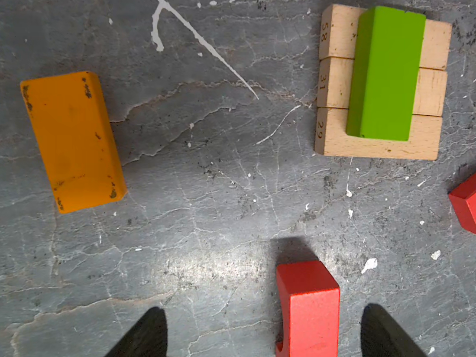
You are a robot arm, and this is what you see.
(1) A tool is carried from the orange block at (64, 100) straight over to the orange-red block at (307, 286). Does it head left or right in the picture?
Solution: Right
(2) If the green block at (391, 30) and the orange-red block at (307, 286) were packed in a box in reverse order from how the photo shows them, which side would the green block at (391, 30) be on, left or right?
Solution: Left
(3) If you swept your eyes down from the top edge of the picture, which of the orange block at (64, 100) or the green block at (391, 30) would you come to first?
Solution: The green block
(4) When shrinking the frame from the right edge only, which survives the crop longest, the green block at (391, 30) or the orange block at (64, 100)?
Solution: The orange block
